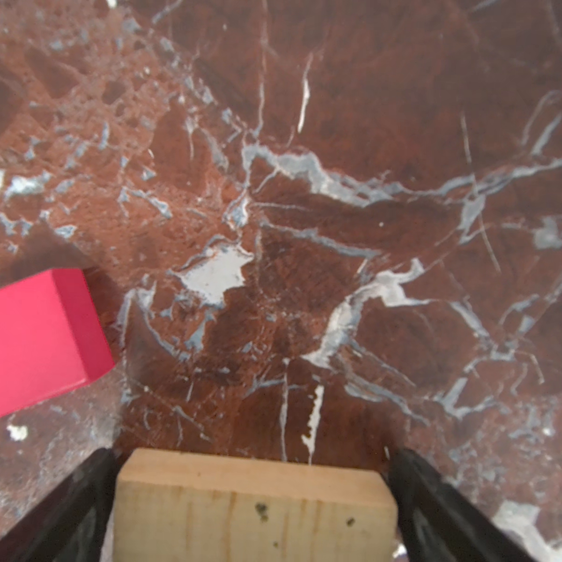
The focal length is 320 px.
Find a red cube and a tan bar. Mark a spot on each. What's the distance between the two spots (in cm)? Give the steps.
Red cube: pixel (30, 340), depth ~ 8.2 cm
Tan bar: pixel (255, 506), depth ~ 8.3 cm
Offset across the image ~ 7.1 cm
Depth offset = 8.3 - 8.2 = 0.1 cm
Straight-line distance = sqrt(offset across the image**2 + depth offset**2) = sqrt(7.1**2 + 0.1**2) = 7.1 cm
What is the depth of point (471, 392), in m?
0.095
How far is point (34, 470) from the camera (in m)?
0.100
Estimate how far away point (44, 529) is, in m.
0.065
